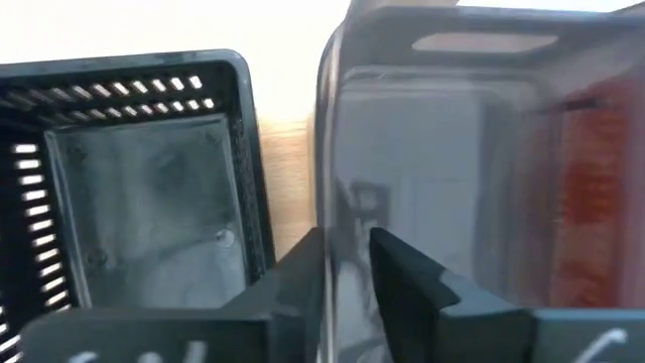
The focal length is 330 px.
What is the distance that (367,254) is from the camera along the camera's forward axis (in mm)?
182

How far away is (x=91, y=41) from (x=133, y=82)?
4.70 inches

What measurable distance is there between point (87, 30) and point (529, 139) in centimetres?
27.7

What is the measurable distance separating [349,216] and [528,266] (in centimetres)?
11.5

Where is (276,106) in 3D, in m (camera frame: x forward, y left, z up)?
(0.187, 0.025, 0.044)

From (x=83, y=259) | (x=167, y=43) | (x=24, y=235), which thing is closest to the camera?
(x=24, y=235)

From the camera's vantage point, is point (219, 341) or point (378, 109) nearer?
point (219, 341)

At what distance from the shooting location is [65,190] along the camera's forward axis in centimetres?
16.5

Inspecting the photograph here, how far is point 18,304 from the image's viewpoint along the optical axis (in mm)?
138

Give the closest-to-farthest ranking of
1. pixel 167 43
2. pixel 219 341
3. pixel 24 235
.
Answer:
pixel 219 341
pixel 24 235
pixel 167 43

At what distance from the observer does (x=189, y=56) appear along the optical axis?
0.11 metres

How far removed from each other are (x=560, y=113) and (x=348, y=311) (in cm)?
17.3

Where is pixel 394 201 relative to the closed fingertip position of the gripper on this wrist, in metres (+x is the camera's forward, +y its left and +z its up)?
(0.076, -0.031, 0.009)

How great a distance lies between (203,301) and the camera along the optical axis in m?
0.18

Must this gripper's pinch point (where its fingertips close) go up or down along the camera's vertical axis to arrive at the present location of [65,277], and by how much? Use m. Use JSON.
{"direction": "down", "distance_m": 0.029}

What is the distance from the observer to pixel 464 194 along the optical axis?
0.19m

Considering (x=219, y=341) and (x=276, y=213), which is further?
(x=276, y=213)

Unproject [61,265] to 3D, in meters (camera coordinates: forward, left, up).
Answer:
(0.164, 0.131, -0.042)

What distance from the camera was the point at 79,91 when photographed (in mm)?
122

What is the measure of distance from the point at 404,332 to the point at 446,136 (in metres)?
0.14

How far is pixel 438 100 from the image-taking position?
0.18 m

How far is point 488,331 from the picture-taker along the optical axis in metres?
0.04

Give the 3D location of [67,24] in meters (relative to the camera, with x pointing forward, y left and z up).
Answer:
(0.198, 0.155, 0.097)

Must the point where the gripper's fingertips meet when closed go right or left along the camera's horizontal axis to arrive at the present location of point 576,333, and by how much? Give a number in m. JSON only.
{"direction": "right", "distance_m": 0.017}

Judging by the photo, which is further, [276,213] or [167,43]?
[167,43]

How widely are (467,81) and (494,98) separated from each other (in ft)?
0.07

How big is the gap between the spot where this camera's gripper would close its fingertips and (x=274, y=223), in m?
0.08
